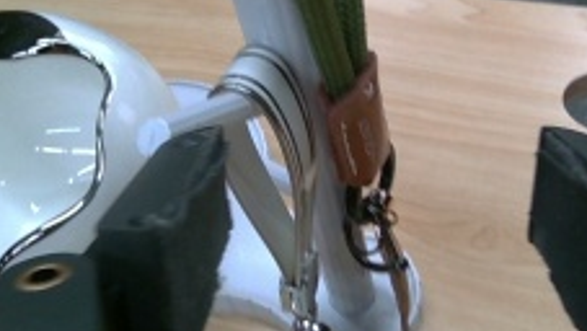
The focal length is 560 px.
In this picture, how far from the camera is pixel x=21, y=21? Report lengths in mm. Number only.
227
In this picture, how far from the camera is pixel x=399, y=11? Report lengths in mm. Number only.
380
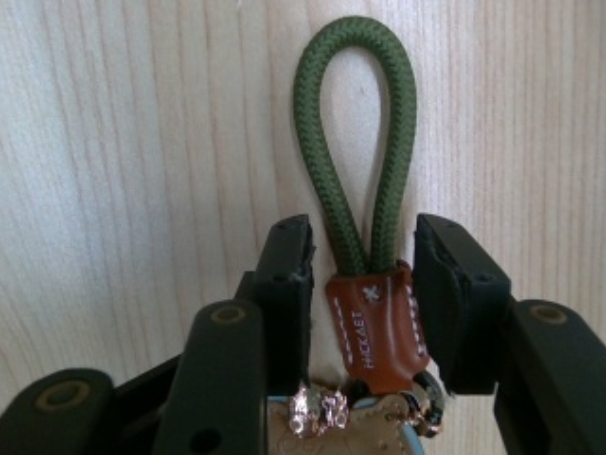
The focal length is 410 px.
In this picture, how far from the camera is pixel x=264, y=294? Report lengths in mm. Number only.
72
In this picture, how far from the camera is pixel x=245, y=72? Report lengths in mm. Number only.
108
